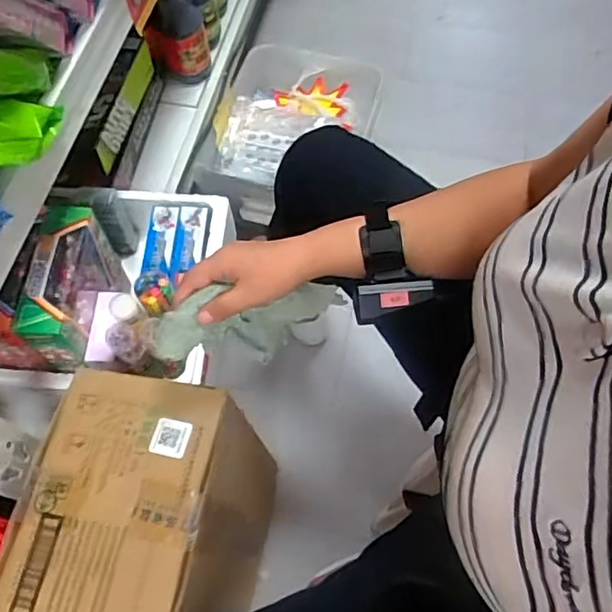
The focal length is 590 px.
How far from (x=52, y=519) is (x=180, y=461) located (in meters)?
0.14

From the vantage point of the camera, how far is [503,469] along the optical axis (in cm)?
30.0

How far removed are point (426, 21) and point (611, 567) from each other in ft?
4.36

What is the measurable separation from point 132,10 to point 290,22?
2.174ft

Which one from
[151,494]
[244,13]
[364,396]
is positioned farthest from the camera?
[244,13]

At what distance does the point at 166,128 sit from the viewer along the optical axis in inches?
41.58

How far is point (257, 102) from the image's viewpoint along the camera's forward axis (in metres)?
1.11

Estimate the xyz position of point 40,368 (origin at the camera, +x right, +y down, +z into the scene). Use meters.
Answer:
(-0.350, 0.082, 0.777)

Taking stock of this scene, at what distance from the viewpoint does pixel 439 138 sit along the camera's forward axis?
1242mm

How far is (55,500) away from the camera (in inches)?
24.02

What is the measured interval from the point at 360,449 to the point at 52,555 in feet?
1.80

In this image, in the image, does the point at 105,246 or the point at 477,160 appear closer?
the point at 105,246

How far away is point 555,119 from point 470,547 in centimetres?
113.6

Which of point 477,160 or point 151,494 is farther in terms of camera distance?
point 477,160

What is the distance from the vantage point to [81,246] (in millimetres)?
771

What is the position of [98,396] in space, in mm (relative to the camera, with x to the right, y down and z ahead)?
(-233, 102, 660)

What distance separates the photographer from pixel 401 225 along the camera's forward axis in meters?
0.51

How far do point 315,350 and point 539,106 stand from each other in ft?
2.31

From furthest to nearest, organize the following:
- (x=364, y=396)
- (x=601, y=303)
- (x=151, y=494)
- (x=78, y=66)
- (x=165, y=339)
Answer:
1. (x=364, y=396)
2. (x=78, y=66)
3. (x=151, y=494)
4. (x=165, y=339)
5. (x=601, y=303)

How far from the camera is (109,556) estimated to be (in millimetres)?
583

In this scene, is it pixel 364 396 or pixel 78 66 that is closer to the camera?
pixel 78 66

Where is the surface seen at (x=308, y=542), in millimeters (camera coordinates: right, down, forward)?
(3, 373, 930)

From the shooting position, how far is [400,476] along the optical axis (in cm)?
98.8
